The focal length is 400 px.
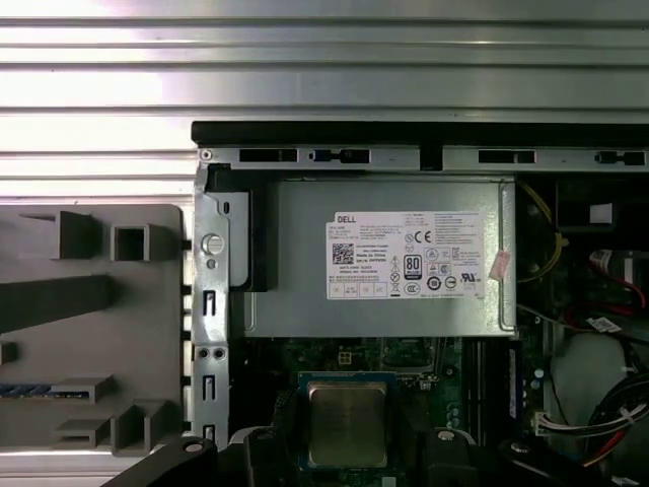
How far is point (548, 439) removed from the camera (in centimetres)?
32.7

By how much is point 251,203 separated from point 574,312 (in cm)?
27.3

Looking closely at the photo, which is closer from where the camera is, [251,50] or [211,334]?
[211,334]

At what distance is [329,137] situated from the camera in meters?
0.185

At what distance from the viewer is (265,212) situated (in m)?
0.188

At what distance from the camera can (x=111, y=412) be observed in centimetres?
34.1

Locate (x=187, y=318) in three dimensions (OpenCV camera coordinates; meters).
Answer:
(-0.121, 0.061, 0.351)

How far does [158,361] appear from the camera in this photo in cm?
34.5

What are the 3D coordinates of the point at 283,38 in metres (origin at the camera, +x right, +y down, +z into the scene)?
(-0.037, -0.189, 0.359)

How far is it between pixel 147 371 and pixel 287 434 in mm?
265

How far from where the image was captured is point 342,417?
14.8 cm

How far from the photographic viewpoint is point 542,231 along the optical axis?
349 millimetres

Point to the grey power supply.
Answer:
(303, 265)

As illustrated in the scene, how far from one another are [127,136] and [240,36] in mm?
136

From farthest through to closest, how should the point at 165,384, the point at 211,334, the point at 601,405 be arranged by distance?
1. the point at 165,384
2. the point at 601,405
3. the point at 211,334

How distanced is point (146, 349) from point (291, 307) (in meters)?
0.212

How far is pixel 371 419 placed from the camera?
0.483 feet

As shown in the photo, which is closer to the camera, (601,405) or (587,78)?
(601,405)
